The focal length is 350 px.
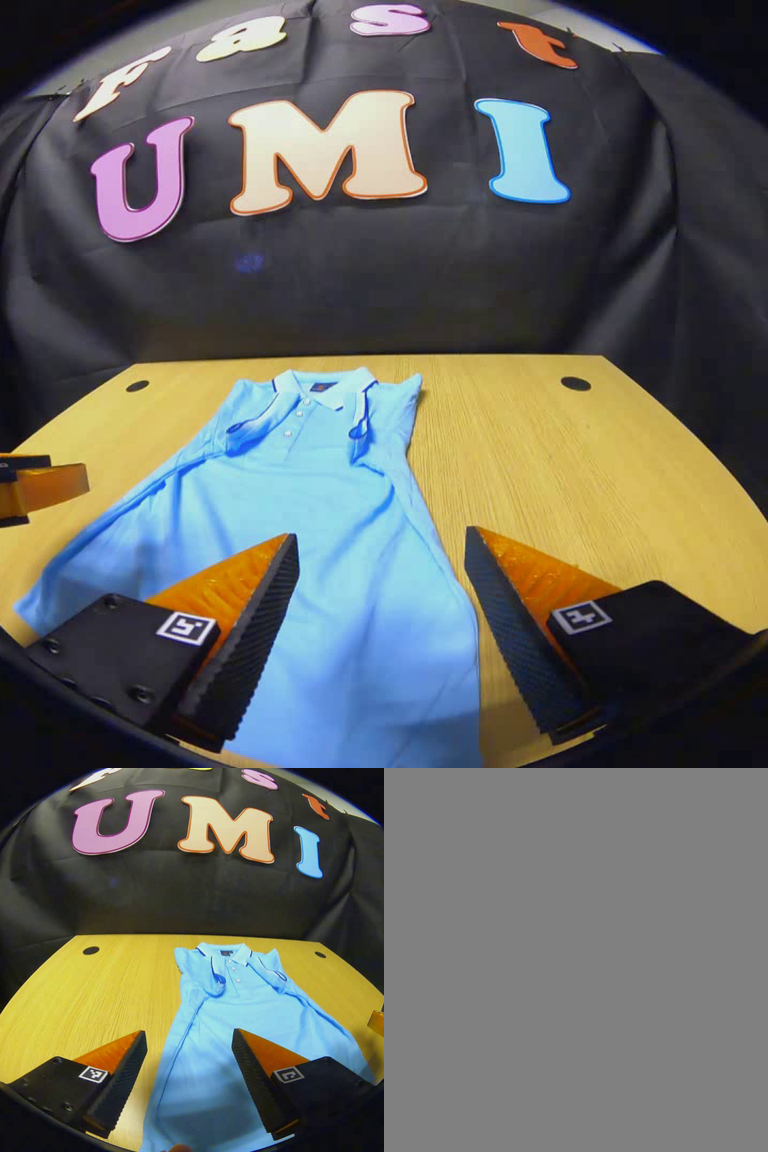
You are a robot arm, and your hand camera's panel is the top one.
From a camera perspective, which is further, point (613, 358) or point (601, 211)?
point (613, 358)

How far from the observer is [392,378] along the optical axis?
564 mm

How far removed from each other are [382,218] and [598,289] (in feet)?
1.600

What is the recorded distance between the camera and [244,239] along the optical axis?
0.543 metres

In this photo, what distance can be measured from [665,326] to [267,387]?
0.943 m

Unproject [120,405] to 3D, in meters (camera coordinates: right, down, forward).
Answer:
(-0.478, 0.041, 0.482)

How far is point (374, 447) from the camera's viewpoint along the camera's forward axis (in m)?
0.371

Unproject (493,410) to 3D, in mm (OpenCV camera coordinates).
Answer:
(151, 40, 452)

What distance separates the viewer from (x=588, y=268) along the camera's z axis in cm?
59.0

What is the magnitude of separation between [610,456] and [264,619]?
15.92 inches

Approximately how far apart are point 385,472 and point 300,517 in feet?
0.329

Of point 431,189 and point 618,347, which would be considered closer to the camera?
point 431,189

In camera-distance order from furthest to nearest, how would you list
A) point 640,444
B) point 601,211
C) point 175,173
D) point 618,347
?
point 618,347
point 601,211
point 175,173
point 640,444

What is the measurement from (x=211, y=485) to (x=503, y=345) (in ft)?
1.975

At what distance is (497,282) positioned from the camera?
60.8 centimetres

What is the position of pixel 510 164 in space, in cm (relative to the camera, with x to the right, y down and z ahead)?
(24.4, -47.8, 49.0)

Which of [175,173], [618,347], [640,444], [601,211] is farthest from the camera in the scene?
[618,347]

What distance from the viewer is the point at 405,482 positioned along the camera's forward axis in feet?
1.040

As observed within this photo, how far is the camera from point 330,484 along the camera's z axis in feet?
1.072

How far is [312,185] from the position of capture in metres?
0.499

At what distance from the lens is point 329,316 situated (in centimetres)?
63.5

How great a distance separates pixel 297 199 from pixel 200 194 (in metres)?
0.193

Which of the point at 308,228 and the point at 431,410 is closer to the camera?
the point at 431,410
